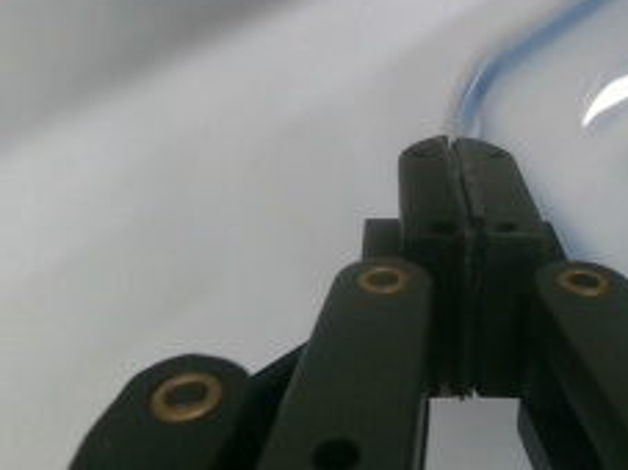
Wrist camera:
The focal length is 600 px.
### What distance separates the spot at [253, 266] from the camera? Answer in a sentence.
It's about 187 mm away.

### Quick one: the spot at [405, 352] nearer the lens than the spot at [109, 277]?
yes

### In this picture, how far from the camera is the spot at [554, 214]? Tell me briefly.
Depth: 186 mm.

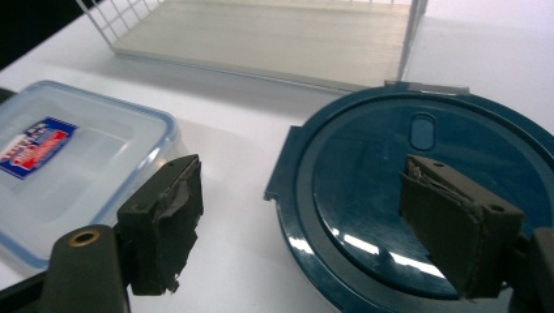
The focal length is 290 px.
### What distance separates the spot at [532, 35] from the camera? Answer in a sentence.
It's about 290 mm away.

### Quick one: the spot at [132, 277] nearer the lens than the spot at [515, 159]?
yes

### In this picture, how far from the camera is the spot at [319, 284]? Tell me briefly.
Depth: 125 mm.

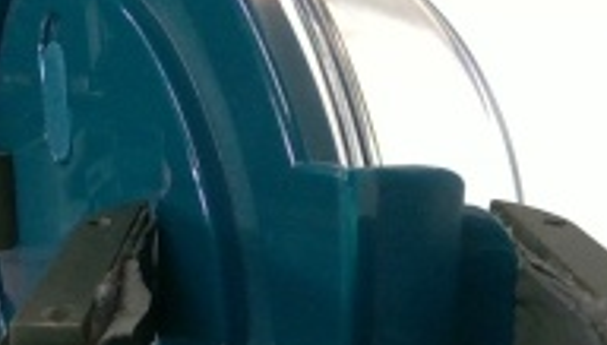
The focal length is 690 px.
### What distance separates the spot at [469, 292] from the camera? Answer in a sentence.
It's about 89 mm away.

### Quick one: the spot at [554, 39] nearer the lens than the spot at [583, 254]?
no

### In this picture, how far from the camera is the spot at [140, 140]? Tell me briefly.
Depth: 106 mm.

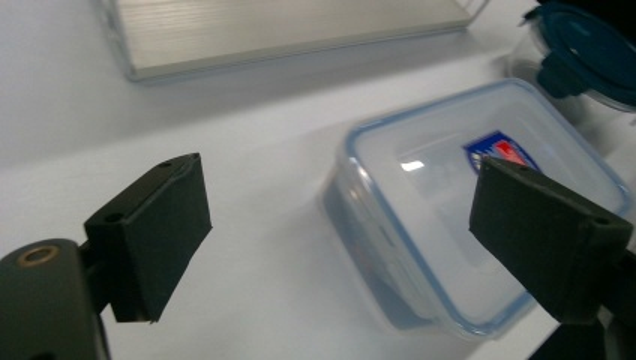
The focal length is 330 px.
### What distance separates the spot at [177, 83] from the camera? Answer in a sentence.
It's about 244 mm away.

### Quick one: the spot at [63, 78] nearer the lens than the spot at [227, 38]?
yes

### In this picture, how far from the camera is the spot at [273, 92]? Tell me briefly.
Depth: 268 mm.

